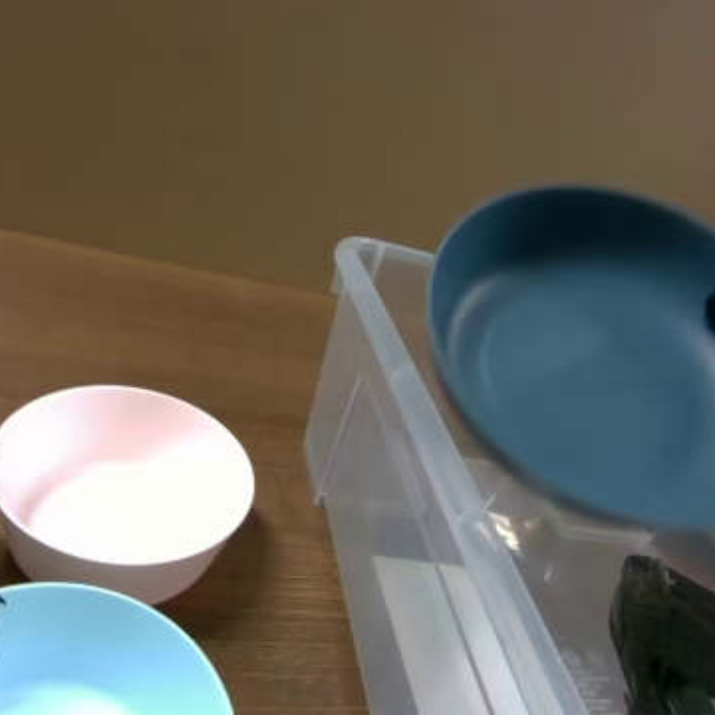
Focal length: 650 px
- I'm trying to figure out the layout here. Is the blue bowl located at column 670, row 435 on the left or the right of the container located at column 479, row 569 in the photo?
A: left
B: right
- B
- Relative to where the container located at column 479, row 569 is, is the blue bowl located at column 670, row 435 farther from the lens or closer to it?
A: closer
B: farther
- B
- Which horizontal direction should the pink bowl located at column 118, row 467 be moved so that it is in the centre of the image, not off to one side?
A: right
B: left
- A
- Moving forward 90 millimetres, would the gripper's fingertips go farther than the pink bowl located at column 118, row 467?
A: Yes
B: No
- B
